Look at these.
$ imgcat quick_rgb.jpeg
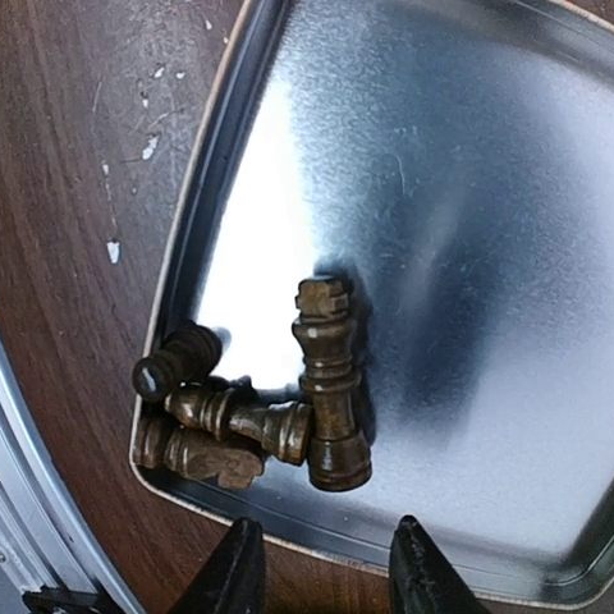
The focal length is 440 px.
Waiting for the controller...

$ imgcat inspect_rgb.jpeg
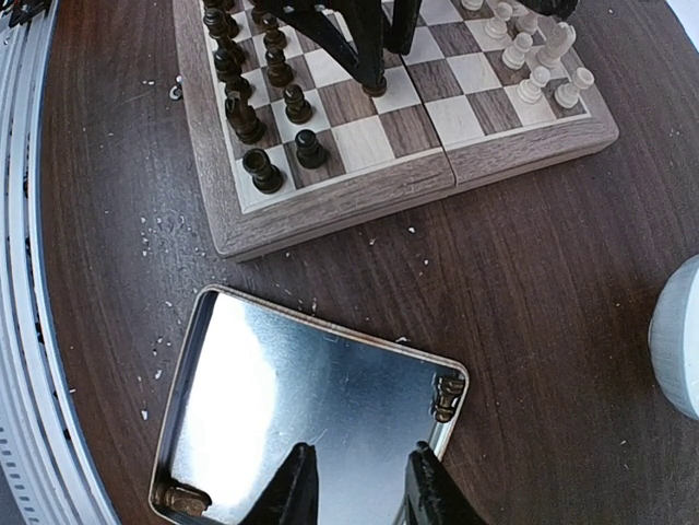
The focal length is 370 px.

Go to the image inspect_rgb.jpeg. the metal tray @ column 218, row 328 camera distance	215 mm
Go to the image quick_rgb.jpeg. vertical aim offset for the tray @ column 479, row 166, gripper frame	up 78 mm
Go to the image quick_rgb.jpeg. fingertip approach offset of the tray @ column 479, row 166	44 mm
